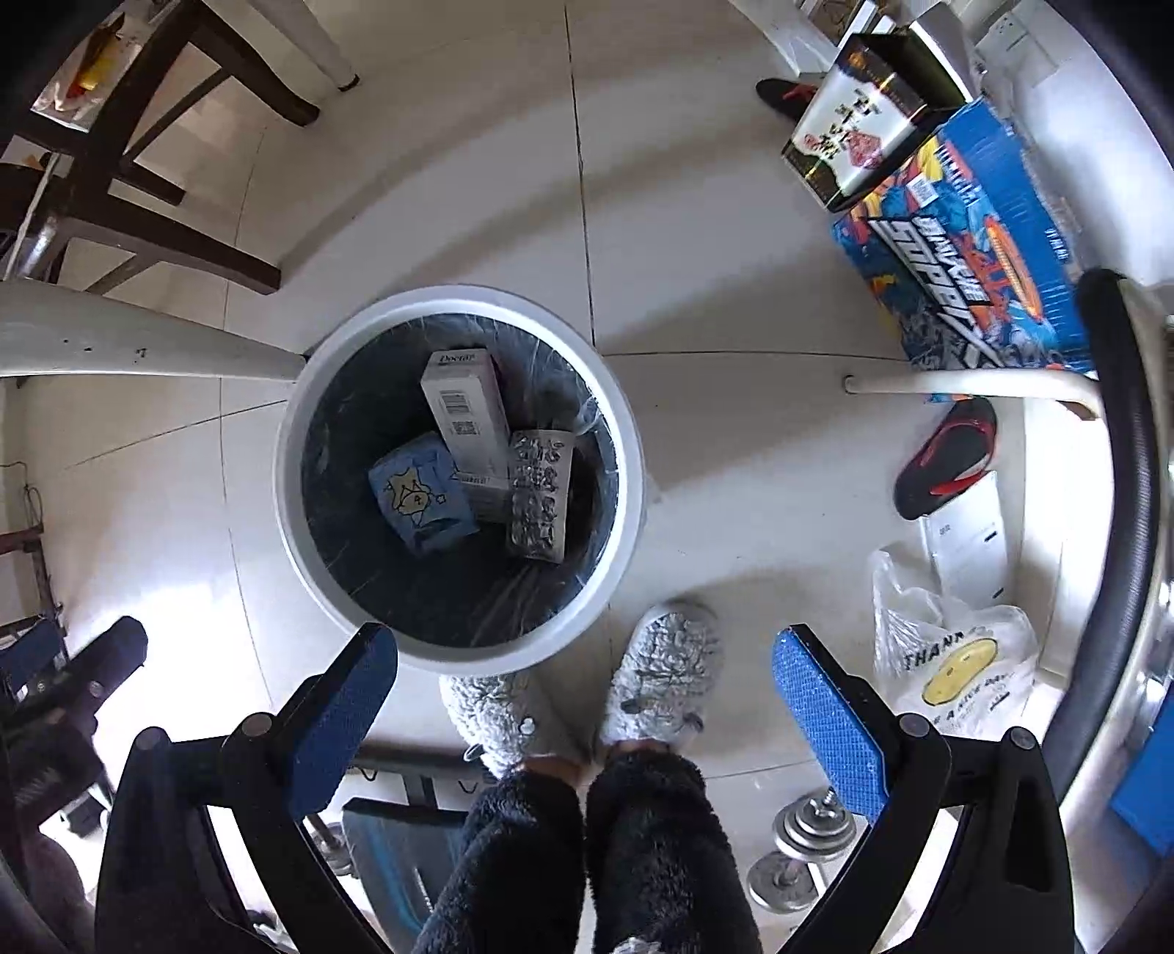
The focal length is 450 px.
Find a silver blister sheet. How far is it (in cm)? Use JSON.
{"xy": [540, 496], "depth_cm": 37.9}
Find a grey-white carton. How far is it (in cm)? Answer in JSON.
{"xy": [467, 415], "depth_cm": 33.1}
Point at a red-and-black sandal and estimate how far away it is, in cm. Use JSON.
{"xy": [947, 456], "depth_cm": 46.6}
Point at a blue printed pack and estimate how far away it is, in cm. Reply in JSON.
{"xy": [423, 492], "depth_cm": 36.1}
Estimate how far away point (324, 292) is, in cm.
50.1
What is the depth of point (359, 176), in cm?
47.8
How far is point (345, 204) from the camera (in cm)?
48.4
